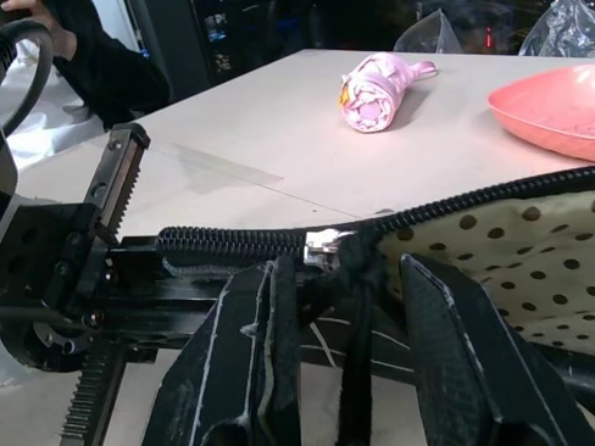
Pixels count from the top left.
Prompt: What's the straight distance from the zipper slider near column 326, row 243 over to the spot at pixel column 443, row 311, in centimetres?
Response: Estimated: 3.0 centimetres.

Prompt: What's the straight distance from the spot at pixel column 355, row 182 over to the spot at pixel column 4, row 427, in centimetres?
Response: Estimated: 28.4 centimetres.

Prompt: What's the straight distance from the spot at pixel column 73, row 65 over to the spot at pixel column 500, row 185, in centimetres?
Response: Estimated: 96.1 centimetres.

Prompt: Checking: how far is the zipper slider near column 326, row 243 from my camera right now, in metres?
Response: Approximately 0.097 metres.

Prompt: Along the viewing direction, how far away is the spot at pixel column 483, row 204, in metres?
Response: Roughly 0.087 metres.

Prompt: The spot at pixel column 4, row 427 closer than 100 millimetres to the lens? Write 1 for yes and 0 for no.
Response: 0

